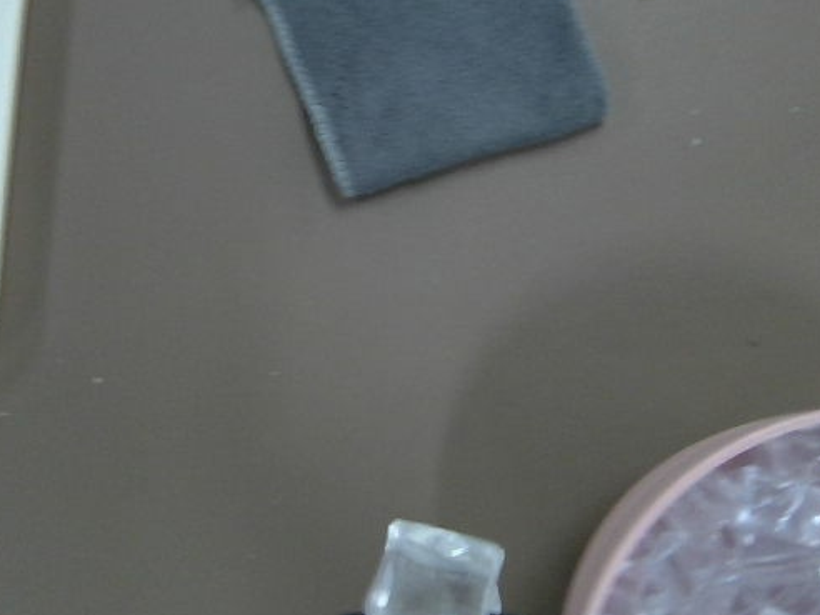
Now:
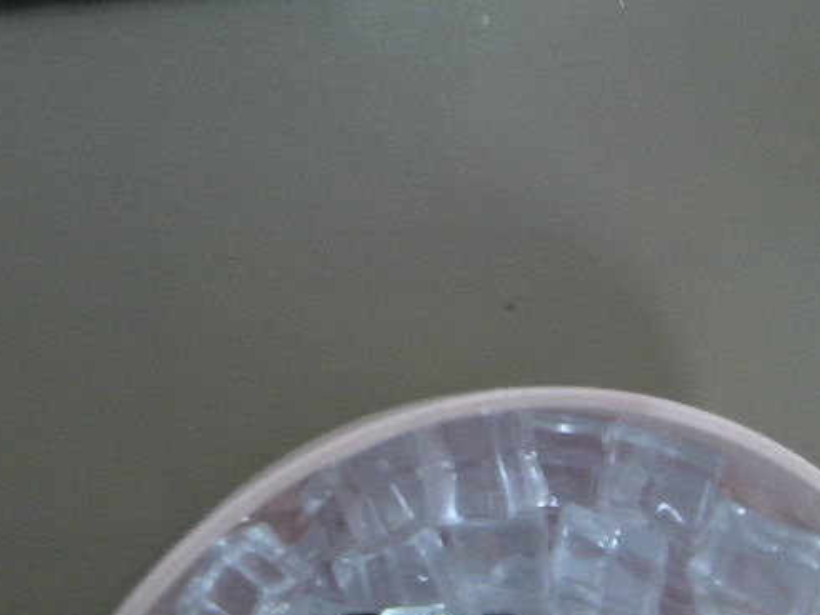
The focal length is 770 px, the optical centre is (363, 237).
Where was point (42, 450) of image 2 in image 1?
[445, 492]
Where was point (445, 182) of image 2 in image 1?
[689, 263]
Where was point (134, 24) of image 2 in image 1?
[456, 193]
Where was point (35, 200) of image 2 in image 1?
[413, 322]
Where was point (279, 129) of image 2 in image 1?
[564, 246]
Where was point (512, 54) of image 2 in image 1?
[719, 162]
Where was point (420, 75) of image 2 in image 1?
[656, 190]
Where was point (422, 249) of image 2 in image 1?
[681, 313]
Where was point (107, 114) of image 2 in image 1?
[449, 256]
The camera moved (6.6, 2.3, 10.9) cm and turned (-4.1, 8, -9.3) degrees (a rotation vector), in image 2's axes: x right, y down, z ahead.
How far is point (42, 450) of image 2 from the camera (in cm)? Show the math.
In image 1: (445, 492)
Lens distortion: small
Without the rotation = (445, 492) rotated by (4.1, -8, 9.3) degrees = (300, 433)
Disparity in x = 300 - 42 = 258 px
Pixels from centre = 300 - 363 = -63 px
Depth = (focal length * move right - pixels from centre * move ahead) / disparity = (770 * 6.6 - (-63) * 10.9) / 258 = (5082 - (-686.7)) / 258 = 5768.7 / 258 = 22.4 cm
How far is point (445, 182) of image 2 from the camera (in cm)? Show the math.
In image 1: (689, 263)
Lens distortion: small
Without the rotation = (689, 263) rotated by (4.1, -8, 9.3) degrees = (565, 249)
Disparity in x = 565 - 445 = 120 px
Pixels from centre = 565 - 363 = 202 px
Depth = (focal length * move right - pixels from centre * move ahead) / disparity = (770 * 6.6 - 202 * 10.9) / 120 = (5082 - 2201.8) / 120 = 2880.2 / 120 = 24.0 cm
